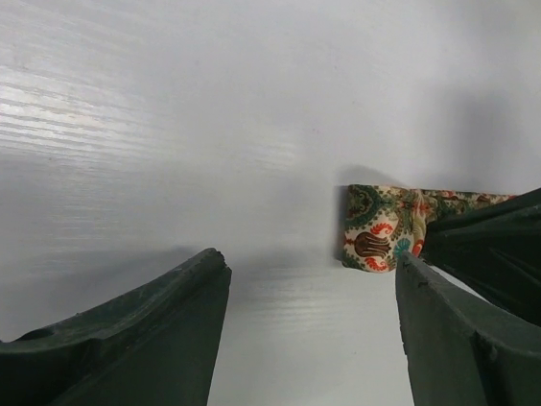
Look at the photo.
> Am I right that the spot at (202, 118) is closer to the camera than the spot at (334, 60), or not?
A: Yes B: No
A
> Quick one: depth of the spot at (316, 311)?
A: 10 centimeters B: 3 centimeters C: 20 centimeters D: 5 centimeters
C
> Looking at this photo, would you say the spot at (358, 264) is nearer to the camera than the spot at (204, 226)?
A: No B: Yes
A
